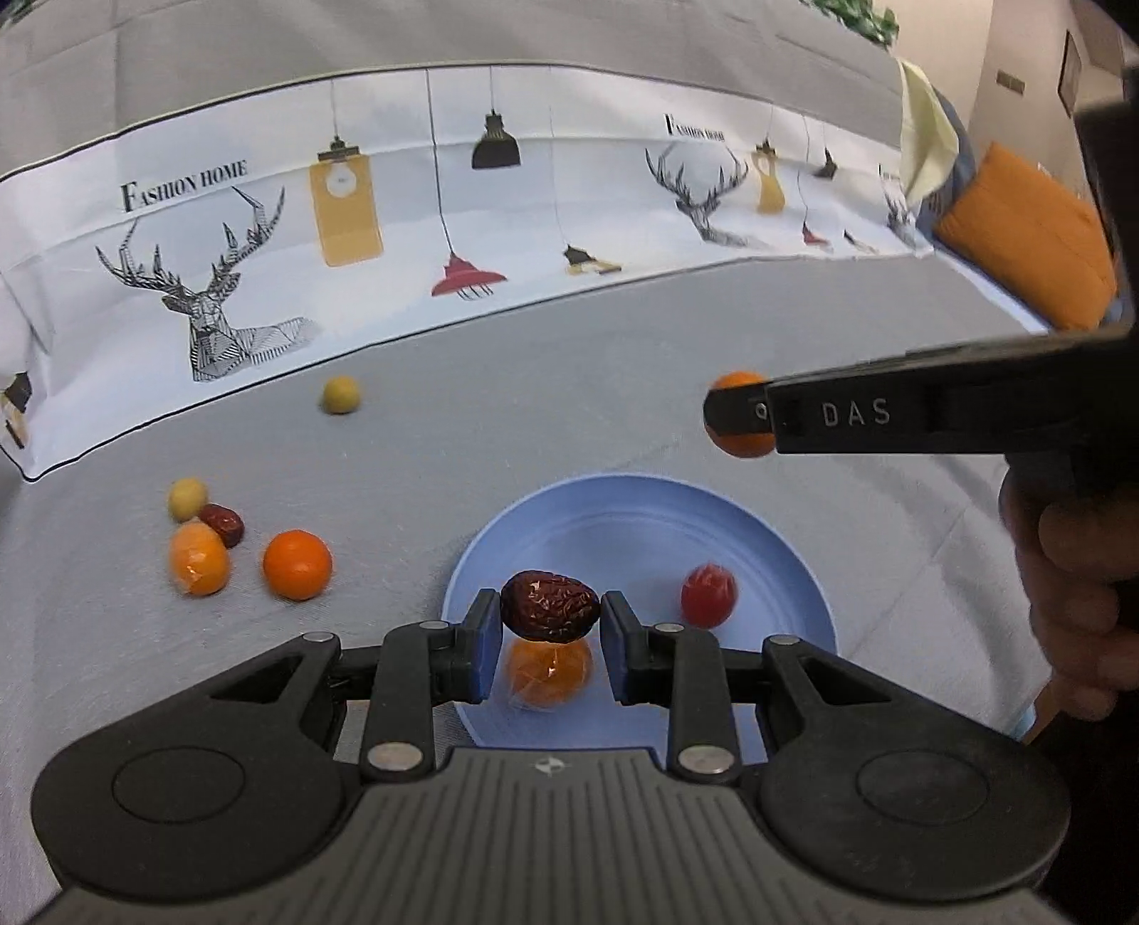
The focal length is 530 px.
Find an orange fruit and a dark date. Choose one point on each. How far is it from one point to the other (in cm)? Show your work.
Orange fruit: at (298, 560), depth ≈ 24.6 cm
Dark date: at (543, 605), depth ≈ 14.2 cm
Offset in the image plane ≈ 12.8 cm
Depth offset = 24.6 − 14.2 = 10.4 cm
Straight-line distance = √(offset in the image plane² + depth offset²) = √(12.8² + 10.4²) = 16.5 cm
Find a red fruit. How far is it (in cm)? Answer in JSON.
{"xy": [710, 592], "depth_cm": 25.5}
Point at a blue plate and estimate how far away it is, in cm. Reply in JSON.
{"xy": [631, 534], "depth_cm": 30.1}
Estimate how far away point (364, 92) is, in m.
0.392
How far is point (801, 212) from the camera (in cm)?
74.2
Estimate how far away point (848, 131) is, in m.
0.716
